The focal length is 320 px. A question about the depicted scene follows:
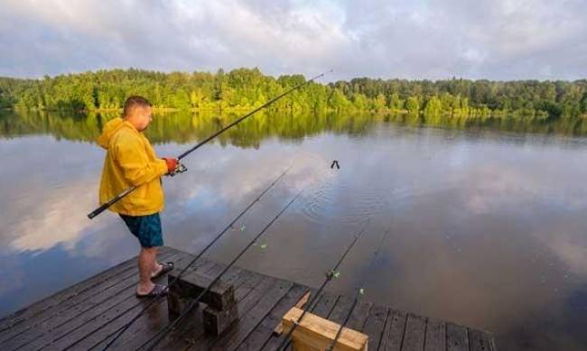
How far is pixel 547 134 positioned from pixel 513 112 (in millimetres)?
47968

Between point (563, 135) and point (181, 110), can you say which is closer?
point (563, 135)

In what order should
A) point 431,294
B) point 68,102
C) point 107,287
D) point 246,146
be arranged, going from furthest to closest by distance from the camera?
point 68,102, point 246,146, point 431,294, point 107,287

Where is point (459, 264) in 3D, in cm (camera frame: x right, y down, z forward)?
(351, 189, 677)

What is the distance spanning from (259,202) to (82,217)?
15.7ft

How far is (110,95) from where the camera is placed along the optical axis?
6400 centimetres

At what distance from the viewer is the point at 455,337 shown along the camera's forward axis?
325cm

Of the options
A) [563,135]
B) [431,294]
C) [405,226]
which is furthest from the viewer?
[563,135]

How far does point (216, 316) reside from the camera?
304 cm

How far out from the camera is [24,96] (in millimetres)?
73438

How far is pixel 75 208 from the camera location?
923 centimetres

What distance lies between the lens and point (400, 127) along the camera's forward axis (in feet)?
120

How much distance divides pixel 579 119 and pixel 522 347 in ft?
252

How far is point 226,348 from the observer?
296 cm

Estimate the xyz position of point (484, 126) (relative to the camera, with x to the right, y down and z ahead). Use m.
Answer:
(24.46, -6.24, 40.91)

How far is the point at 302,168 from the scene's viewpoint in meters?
14.5

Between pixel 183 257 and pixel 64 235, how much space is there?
15.0 feet

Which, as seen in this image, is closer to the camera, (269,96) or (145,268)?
(145,268)

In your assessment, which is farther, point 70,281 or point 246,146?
point 246,146

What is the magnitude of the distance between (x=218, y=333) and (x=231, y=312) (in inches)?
9.2

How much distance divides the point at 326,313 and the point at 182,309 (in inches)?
61.5

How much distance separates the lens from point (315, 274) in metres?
6.11

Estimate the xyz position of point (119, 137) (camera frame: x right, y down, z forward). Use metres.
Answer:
(-1.59, -0.35, 2.91)
